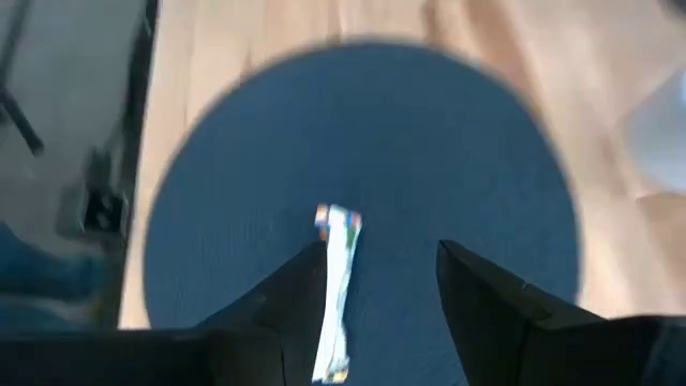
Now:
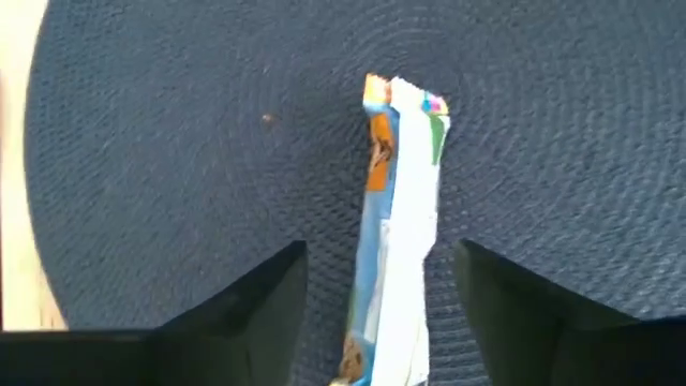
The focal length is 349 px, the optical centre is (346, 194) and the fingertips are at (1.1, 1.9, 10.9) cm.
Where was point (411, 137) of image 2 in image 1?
[335, 239]
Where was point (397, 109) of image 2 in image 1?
[330, 225]
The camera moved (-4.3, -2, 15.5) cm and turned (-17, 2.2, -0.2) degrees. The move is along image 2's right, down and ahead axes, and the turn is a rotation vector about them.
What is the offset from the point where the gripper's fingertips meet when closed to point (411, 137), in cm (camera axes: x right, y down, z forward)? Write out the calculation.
Same point in image 1: (335, 239)
Lens distortion: small
With the camera's turn undone = (335, 239) rotated by (17, -2.2, 0.2) degrees = (321, 135)
Parallax in x = 321 - 411 = -90 px
Pixels from centre = 321 - 346 = -25 px
Depth = (focal length * move right - pixels from centre * move ahead) / parallax = (349 * (-4.3) - (-25) * 15.5) / (-90) = (-1500.7 - (-387.5)) / (-90) = -1113.2 / (-90) = 12.4 cm
Right of the camera = (x - centre x) * depth / focal length = (411 - 346) * 12.4 / 349 = 2.3 cm
Down from the camera = (y - centre y) * depth / focal length = (137 - 194) * 12.4 / 349 = -2.0 cm
From the fingertips = (right, down, depth) - fingertips = (2.3, -2.0, 12.4) - (1.1, 1.9, 10.9) = (1.2, -3.9, 1.5) cm
Would the fingertips close on that exact spot? no
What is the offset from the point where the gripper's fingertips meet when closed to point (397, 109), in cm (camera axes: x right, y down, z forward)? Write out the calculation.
Same point in image 1: (330, 225)
Lens distortion: small
With the camera's turn undone = (330, 225) rotated by (17, -2.2, 0.2) degrees = (316, 120)
Parallax in x = 316 - 397 = -81 px
Pixels from centre = 316 - 346 = -30 px
Depth = (focal length * move right - pixels from centre * move ahead) / parallax = (349 * (-4.3) - (-30) * 15.5) / (-81) = (-1500.7 - (-465)) / (-81) = -1035.7 / (-81) = 12.8 cm
Right of the camera = (x - centre x) * depth / focal length = (397 - 346) * 12.8 / 349 = 1.9 cm
Down from the camera = (y - centre y) * depth / focal length = (109 - 194) * 12.8 / 349 = -3.1 cm
From the fingertips = (right, down, depth) - fingertips = (1.9, -3.1, 12.8) - (1.1, 1.9, 10.9) = (0.8, -5.0, 1.9) cm
Would the fingertips close on that exact spot? no
